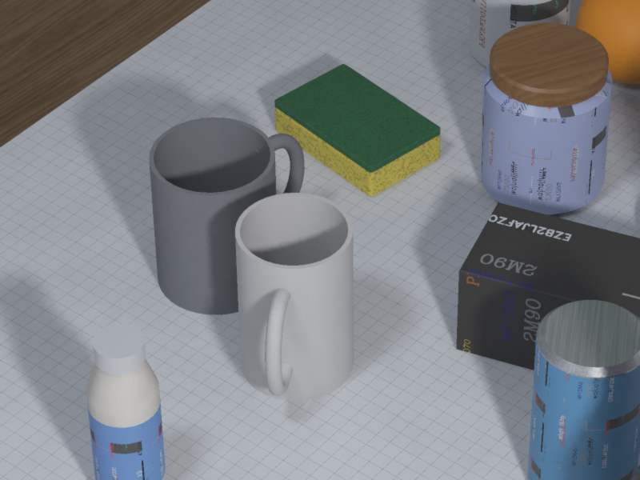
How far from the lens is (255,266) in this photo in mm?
1484

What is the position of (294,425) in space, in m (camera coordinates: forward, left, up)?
(1.530, 0.016, -0.116)

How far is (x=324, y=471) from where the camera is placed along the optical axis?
149.9cm

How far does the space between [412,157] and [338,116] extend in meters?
0.062

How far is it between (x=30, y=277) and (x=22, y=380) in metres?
0.100

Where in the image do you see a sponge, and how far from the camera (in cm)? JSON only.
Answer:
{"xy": [358, 130], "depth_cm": 171.3}

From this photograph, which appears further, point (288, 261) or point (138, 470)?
point (288, 261)

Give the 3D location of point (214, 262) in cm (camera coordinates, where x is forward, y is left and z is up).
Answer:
(158.0, 6.9, -1.5)

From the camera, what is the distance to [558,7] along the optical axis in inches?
69.81

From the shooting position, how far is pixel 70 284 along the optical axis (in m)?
1.635

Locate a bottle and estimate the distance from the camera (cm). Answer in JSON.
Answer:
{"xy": [124, 408], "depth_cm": 141.9}

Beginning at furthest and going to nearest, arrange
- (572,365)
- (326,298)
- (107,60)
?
1. (107,60)
2. (326,298)
3. (572,365)

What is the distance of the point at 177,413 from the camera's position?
1540 mm

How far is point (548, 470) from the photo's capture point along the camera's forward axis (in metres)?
1.453

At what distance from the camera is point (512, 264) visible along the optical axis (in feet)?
5.054

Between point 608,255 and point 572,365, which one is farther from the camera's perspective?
point 608,255

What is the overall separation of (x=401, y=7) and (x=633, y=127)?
224mm

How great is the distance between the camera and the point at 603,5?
1.757 m

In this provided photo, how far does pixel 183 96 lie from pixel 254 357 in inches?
12.50
